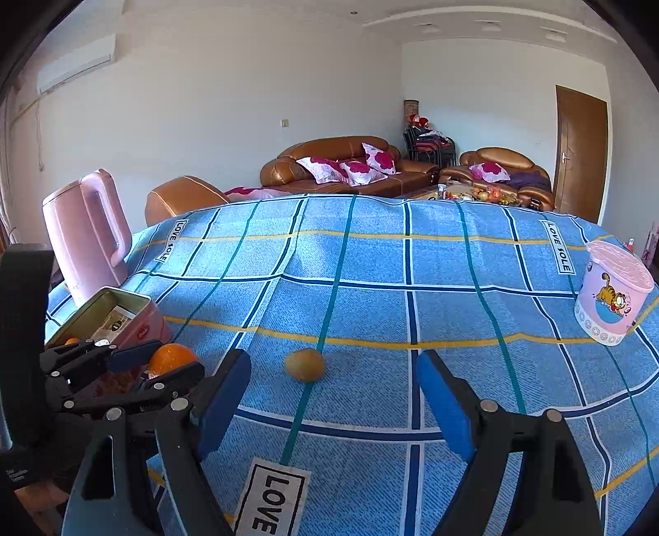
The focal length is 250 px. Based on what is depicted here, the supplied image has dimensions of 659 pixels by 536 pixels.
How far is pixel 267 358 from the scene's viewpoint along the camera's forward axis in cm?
19.7

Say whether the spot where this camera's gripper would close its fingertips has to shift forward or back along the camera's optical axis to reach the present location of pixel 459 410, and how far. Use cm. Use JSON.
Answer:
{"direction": "back", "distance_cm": 6.0}

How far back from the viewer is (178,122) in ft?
5.21

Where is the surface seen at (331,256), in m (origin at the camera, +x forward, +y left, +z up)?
(0.297, 0.001, 0.032)

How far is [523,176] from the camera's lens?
90.00 inches

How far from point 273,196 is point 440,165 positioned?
2856 mm

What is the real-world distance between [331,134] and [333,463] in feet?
10.77

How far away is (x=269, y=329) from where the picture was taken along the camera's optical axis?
0.739ft

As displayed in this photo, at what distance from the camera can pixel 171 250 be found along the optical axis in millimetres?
371

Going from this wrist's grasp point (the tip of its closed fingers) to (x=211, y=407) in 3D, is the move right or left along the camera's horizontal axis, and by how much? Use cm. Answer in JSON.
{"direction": "left", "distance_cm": 4.1}

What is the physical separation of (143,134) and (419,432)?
2.50 m

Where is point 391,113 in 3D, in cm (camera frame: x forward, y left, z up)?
(328.7, -92.9, 271.0)

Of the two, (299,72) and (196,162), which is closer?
(196,162)

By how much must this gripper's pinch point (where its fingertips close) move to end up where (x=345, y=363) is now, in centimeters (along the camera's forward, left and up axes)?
(6.0, -0.9, -2.6)

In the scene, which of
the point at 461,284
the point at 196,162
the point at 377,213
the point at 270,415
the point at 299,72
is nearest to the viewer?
the point at 270,415

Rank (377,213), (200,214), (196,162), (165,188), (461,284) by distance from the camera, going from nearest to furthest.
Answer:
(461,284), (377,213), (200,214), (165,188), (196,162)

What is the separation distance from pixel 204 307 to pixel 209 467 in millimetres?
185

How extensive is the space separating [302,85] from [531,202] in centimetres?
291.8

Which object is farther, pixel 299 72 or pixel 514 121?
pixel 514 121

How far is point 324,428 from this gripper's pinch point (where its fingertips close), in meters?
0.06

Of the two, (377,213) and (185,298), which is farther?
(377,213)

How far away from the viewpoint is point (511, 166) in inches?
98.22

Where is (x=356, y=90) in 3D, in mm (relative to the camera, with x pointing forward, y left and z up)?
(2726, -332, 2645)

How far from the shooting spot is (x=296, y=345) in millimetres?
208

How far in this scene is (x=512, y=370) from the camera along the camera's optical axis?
152mm

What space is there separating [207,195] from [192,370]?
1118 millimetres

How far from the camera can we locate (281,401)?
164mm
